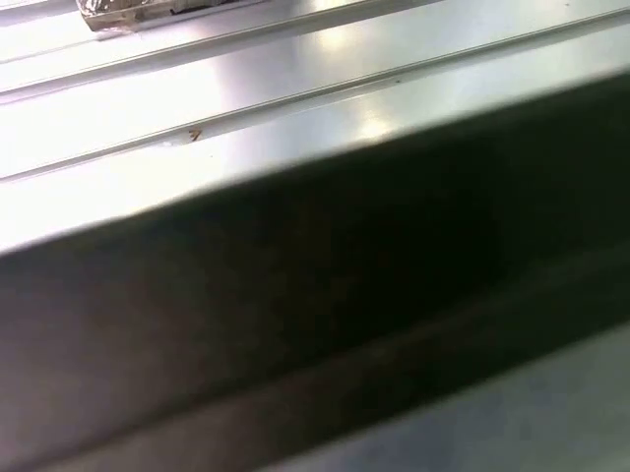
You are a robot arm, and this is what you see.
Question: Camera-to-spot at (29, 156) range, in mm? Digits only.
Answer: 181

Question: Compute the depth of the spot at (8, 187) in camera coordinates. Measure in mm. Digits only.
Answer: 178

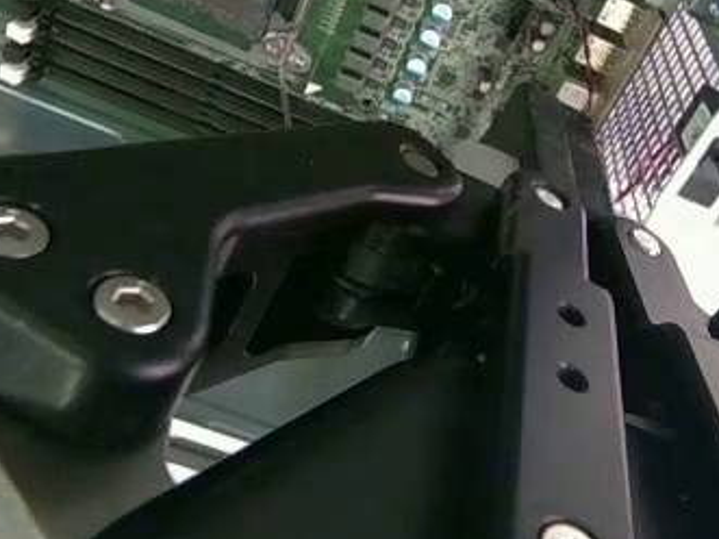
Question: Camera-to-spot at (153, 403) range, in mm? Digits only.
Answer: 72

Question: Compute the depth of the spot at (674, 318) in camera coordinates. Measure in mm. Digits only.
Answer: 106

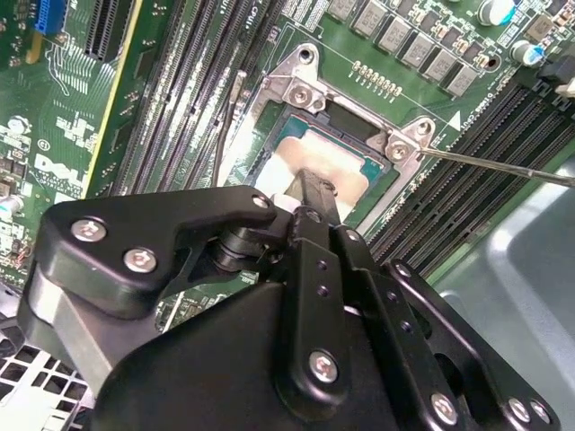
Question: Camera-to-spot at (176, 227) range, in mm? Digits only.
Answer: 83

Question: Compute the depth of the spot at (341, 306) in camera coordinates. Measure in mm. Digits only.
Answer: 80

